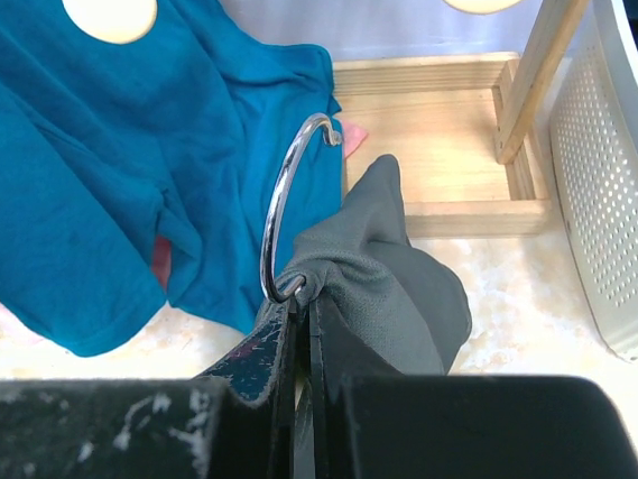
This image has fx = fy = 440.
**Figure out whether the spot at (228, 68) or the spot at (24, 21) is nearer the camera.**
The spot at (24, 21)

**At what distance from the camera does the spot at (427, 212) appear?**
18.0 inches

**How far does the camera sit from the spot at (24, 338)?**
19.7 inches

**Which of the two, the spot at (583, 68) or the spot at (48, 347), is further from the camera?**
The spot at (48, 347)

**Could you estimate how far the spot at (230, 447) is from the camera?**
1.4 inches

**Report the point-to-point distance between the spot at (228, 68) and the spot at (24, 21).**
11.1 inches

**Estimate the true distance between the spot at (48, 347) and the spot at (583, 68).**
25.3 inches

